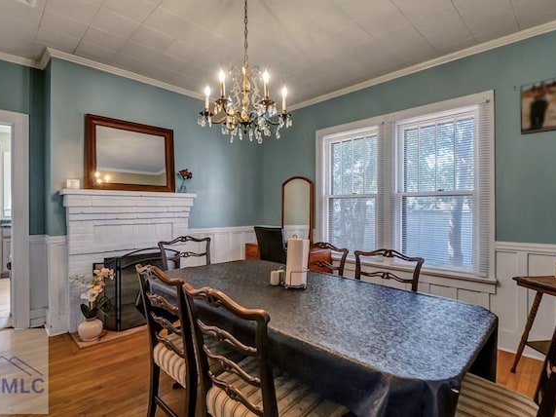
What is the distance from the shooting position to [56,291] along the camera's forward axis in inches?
115

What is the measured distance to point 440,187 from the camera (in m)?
3.11

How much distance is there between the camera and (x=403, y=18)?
2.40 m

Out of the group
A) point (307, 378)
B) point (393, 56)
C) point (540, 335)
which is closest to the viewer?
point (307, 378)

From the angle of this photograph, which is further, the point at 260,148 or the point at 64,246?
the point at 260,148

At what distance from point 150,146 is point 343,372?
335 cm

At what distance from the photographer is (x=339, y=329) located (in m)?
1.22

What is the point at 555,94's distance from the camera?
249cm

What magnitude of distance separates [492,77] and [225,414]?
338 centimetres

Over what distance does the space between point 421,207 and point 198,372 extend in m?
2.80

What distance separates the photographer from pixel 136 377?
2223 mm

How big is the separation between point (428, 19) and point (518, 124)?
3.95 feet

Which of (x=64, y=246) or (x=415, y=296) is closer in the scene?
(x=415, y=296)

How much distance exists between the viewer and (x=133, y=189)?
3376 millimetres

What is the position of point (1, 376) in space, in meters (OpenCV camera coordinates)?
(-2.10, 1.28, 2.21)

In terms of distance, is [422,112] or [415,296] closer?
[415,296]

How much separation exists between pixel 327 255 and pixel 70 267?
2806 mm

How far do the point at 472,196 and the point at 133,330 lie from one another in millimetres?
3665

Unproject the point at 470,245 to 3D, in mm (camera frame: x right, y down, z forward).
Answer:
(1868, 354, 2925)

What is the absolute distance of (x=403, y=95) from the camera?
3.32m

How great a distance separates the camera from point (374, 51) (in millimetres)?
2906

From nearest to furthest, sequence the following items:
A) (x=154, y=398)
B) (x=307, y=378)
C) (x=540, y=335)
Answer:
(x=307, y=378)
(x=154, y=398)
(x=540, y=335)

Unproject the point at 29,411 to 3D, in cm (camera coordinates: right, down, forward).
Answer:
(-156, 127, 182)
